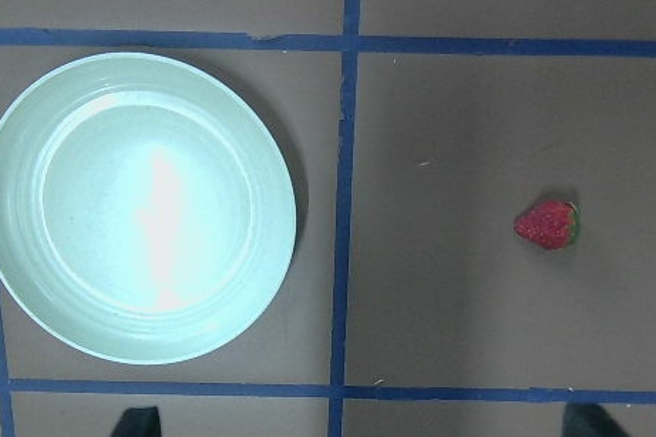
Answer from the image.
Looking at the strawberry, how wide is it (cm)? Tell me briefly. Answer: A gripper closing on the strawberry needs an opening of about 3.9 cm.
